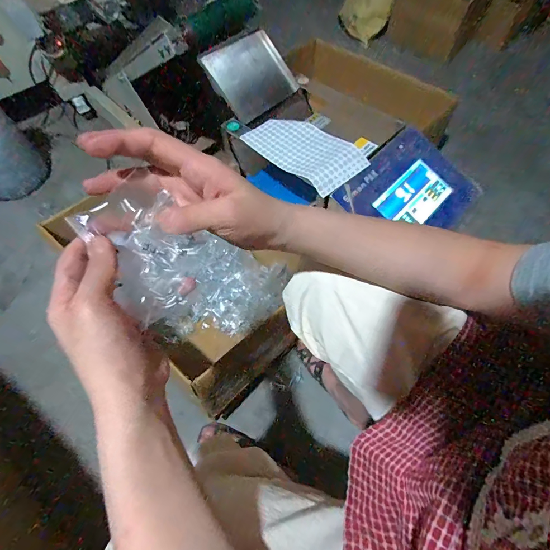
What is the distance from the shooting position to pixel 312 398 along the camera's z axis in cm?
73.5

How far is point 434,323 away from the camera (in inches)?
14.19

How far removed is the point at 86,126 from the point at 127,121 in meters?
0.28

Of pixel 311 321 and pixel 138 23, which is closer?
pixel 311 321

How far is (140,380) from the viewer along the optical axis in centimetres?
22.1

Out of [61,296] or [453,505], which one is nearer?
[61,296]

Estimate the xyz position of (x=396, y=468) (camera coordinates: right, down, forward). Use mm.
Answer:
(144, 229, 380)

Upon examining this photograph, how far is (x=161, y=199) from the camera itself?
0.28 meters

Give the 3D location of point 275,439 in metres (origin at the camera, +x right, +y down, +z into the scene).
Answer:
(0.002, 0.360, 0.702)

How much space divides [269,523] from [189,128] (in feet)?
3.55

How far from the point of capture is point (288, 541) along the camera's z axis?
280mm

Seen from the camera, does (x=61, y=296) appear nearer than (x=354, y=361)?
Yes

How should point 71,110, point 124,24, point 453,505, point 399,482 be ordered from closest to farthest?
point 453,505 → point 399,482 → point 124,24 → point 71,110

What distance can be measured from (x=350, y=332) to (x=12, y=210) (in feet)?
4.19

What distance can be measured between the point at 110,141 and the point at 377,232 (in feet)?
0.83

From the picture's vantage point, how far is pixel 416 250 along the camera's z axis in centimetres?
33.3

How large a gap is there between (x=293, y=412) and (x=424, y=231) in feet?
1.77

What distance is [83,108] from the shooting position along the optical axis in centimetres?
126.1

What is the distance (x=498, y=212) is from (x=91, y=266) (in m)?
0.69

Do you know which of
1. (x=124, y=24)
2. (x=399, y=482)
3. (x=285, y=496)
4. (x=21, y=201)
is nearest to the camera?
(x=285, y=496)

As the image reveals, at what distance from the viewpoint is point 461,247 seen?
0.34 meters

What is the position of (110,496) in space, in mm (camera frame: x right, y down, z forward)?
(-105, 141, 205)

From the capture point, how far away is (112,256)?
0.25 meters
